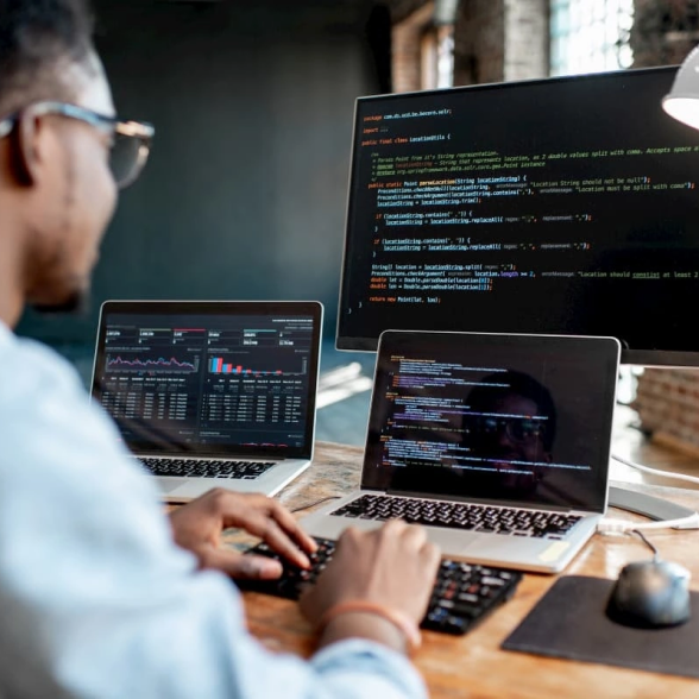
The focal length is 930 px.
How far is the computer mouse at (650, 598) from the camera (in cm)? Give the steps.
Edge pixels: (610, 596), (690, 596)
Actual span ≈ 7.3 cm
Apparent span = 690 − 610 = 80 px
Depth = focal length × actual span ÷ apparent span = 930 × 7.3 ÷ 80 = 84.9 cm
